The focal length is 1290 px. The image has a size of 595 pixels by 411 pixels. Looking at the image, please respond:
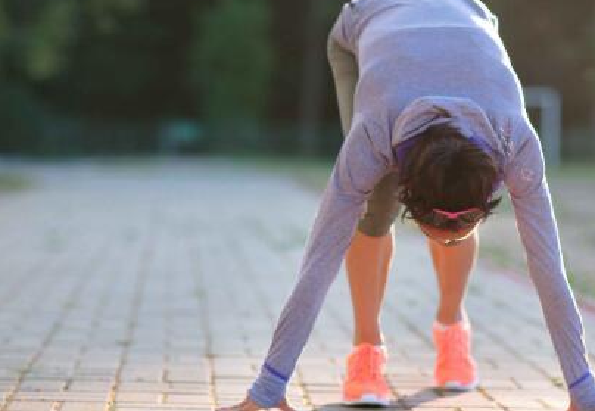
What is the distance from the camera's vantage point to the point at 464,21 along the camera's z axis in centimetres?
430

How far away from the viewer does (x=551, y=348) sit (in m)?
6.07

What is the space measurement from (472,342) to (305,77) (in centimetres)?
4281

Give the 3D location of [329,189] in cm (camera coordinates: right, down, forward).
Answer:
(10, -5, 408)

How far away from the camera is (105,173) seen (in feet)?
104

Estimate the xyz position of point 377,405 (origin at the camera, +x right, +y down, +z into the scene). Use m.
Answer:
(0.29, 0.72, 4.61)

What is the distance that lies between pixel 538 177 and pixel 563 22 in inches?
1750

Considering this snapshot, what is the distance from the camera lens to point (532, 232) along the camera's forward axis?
13.2 feet

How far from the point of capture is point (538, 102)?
43.9m

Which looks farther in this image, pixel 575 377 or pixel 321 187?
pixel 321 187

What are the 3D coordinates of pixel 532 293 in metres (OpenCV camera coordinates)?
(1.52, 0.57, 8.27)

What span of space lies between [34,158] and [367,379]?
3802 cm

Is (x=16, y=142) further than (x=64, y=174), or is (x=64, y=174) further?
(x=16, y=142)

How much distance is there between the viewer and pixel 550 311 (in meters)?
4.10

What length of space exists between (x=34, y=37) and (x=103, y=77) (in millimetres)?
23691

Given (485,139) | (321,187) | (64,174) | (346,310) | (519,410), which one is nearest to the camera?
(485,139)

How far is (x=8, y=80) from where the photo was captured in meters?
44.7

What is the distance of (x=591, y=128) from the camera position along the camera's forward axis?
4683cm

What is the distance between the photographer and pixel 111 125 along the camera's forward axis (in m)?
48.3

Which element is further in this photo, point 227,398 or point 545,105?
point 545,105

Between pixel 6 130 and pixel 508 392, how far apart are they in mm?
37986

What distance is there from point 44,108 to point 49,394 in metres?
40.5

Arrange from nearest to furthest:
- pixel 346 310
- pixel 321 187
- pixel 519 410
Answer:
pixel 519 410
pixel 346 310
pixel 321 187
